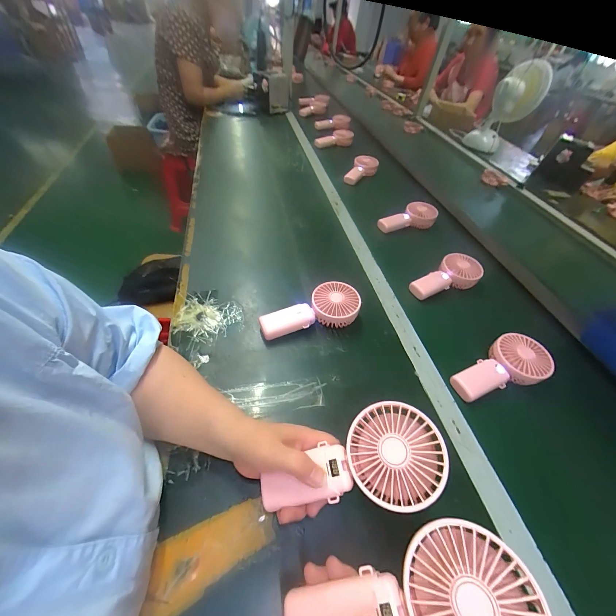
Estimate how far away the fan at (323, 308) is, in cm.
46.5
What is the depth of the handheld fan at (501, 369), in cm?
43.8
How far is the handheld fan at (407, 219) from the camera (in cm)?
75.0
